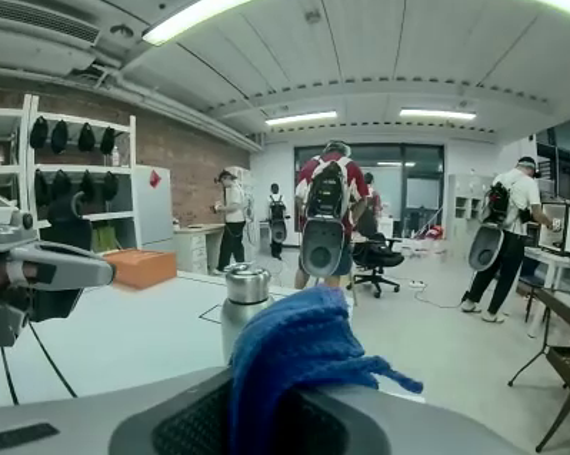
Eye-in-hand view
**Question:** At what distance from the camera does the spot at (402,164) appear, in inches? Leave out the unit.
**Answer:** 188.7

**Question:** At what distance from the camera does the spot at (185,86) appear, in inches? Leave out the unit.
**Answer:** 112.2

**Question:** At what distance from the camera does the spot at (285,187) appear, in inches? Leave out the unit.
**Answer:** 213.5

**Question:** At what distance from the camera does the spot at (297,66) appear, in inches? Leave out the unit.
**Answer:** 105.3

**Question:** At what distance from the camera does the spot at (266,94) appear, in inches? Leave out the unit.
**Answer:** 134.7

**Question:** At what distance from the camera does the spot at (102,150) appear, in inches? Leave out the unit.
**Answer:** 60.5

